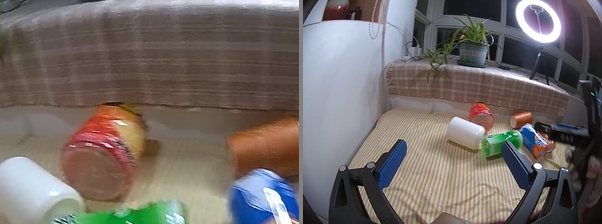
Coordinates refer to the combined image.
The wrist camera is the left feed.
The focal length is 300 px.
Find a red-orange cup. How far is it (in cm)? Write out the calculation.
Location: (102, 159)
Endpoints: (69, 137), (137, 164)
Span in pixels = √((137 - 69)² + (164 - 137)²) = 73 px
Physical span ≈ 8.1 cm
Depth = focal length × physical span / span in pixels = 300 × 8.1 / 73 = 33.3 cm
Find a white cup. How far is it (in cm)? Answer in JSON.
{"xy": [30, 197], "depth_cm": 25.6}
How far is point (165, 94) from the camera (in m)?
0.373
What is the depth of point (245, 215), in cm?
24.3
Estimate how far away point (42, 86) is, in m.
0.397
